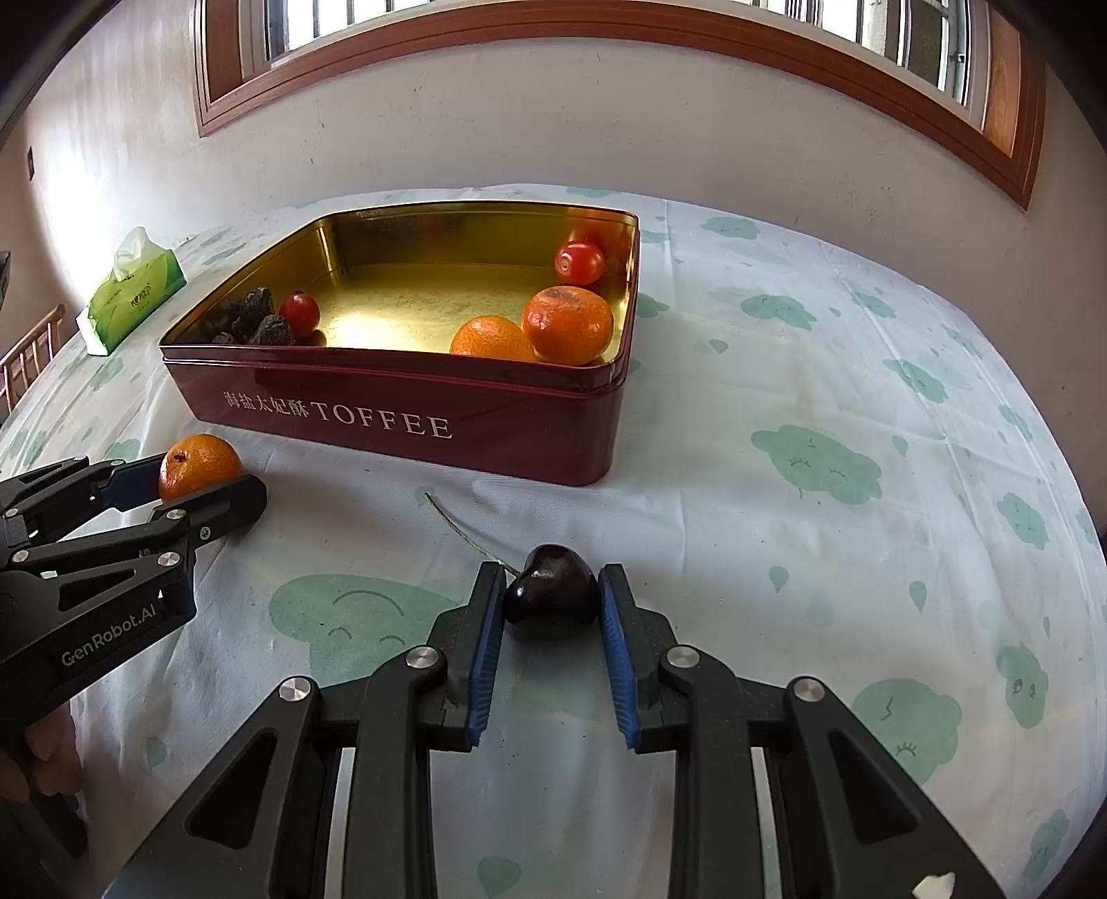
**Identify the dark cherry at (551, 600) and give its position relative to the camera as x, y, z in metres, using the axes x right, y down, z forward.**
[0.000, 0.034, 0.107]

**What is the camera-relative position of the tangerine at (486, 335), in metres, with the axes x right, y down, z forward?**
[-0.026, -0.053, 0.162]

